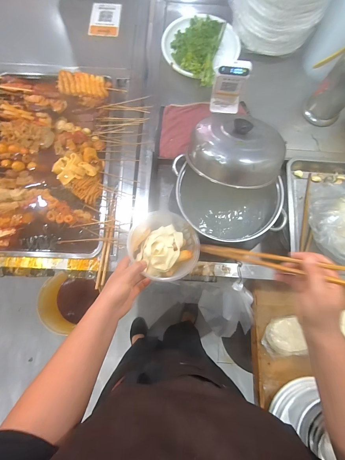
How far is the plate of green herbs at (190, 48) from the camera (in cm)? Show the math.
Edge pixels: (160, 48), (241, 48)
True span ≈ 25.8 cm
Span in the image = 241 − 160 = 81 px
Focal length ≈ 230 px
Depth = focal length × true span ÷ span in the image = 230 × 25.8 ÷ 81 = 73.3 cm
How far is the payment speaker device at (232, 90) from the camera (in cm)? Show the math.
Edge pixels: (236, 60), (225, 113)
True span ≈ 15.5 cm
Span in the image = √((236 − 225)² + (113 − 60)²) = 54 px
Depth = focal length × true span ÷ span in the image = 230 × 15.5 ÷ 54 = 66.0 cm
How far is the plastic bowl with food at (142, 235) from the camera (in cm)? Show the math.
Edge pixels: (126, 245), (199, 245)
True span ≈ 17.9 cm
Span in the image = 199 − 126 = 73 px
Depth = focal length × true span ÷ span in the image = 230 × 17.9 ÷ 73 = 56.4 cm
